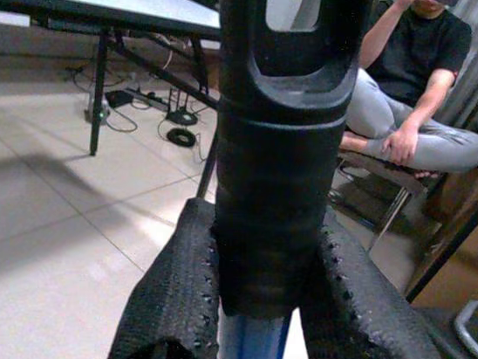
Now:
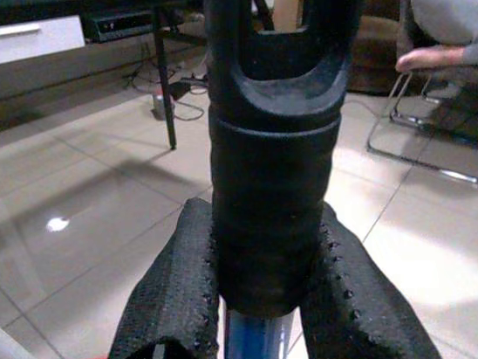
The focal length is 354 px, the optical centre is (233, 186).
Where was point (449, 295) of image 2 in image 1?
hidden
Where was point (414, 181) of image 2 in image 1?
hidden
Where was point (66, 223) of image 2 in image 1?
out of view
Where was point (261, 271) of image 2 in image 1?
on the gripper
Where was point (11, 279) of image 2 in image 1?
out of view
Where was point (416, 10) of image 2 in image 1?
hidden
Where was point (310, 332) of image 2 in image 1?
on the gripper
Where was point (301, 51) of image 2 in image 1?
on the gripper
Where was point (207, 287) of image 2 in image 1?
on the gripper
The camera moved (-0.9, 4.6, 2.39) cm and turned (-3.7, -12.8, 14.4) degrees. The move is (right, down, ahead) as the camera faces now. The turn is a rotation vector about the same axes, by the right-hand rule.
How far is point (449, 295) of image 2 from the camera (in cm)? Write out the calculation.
In image 1: hidden, so can't triangulate
Depth ≈ 84.6 cm
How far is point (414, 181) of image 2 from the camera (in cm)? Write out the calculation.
In image 1: hidden, so can't triangulate
Depth ≈ 124.1 cm
